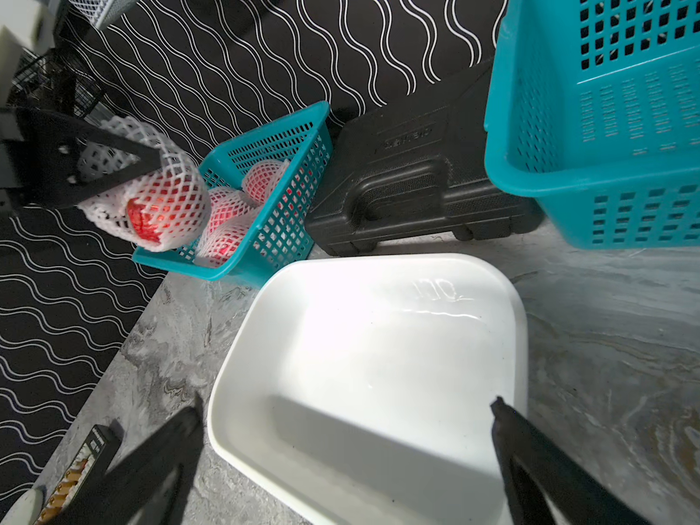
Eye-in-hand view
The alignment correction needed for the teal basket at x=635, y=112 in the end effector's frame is 25 cm right and 8 cm up.
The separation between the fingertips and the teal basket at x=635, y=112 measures 34 cm.
